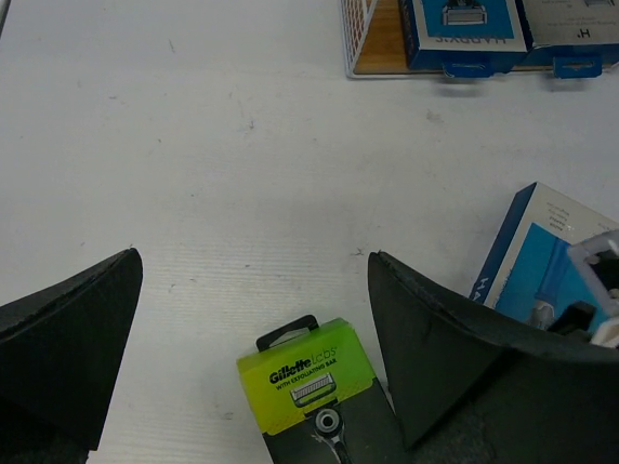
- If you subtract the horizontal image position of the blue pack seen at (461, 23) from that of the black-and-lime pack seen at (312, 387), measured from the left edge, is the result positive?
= no
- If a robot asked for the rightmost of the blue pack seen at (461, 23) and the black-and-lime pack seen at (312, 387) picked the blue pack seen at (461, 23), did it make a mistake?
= no
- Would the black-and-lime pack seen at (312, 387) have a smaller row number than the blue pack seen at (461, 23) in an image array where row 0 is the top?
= no
